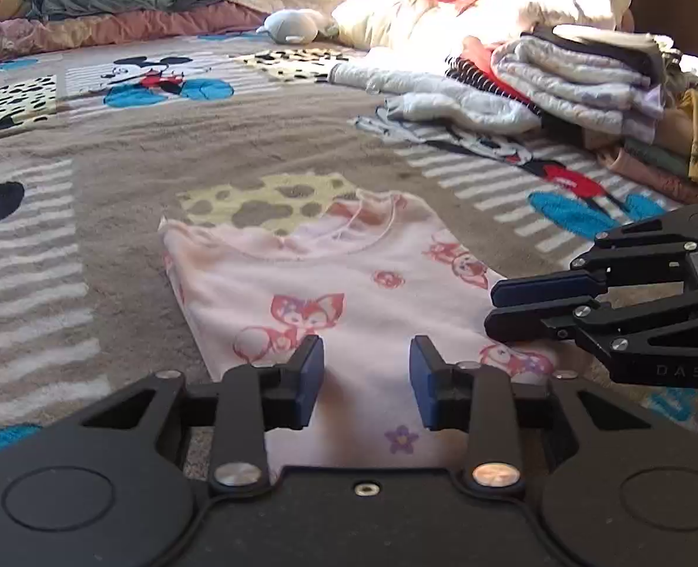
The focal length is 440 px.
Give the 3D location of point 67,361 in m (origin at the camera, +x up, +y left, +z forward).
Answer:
(-0.039, 0.132, 0.172)

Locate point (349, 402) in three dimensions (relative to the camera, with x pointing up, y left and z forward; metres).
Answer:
(-0.043, 0.000, 0.155)

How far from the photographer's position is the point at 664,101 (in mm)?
446

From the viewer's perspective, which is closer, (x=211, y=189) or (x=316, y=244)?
(x=316, y=244)

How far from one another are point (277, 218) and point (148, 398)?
0.752ft

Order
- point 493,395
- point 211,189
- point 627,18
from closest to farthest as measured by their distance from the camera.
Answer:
point 493,395 → point 211,189 → point 627,18

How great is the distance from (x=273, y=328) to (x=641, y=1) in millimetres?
1220

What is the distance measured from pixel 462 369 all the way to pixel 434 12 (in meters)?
0.90

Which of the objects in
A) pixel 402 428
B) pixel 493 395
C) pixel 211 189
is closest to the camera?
pixel 493 395

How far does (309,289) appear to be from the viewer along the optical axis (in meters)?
0.20

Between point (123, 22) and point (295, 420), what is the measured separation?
1.14 m

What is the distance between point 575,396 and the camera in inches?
3.19

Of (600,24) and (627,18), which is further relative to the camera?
(627,18)

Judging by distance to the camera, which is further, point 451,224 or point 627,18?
point 627,18

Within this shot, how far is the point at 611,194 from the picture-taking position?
43.3 centimetres

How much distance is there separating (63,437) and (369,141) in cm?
41.3

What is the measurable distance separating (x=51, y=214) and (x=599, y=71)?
0.64 m

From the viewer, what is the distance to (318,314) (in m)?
0.19

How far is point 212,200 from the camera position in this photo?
306mm

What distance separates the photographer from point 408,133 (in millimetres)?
479

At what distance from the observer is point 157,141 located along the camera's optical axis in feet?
1.22

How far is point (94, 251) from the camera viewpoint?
0.24 meters

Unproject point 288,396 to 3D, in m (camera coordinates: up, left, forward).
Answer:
(-0.026, 0.014, 0.098)
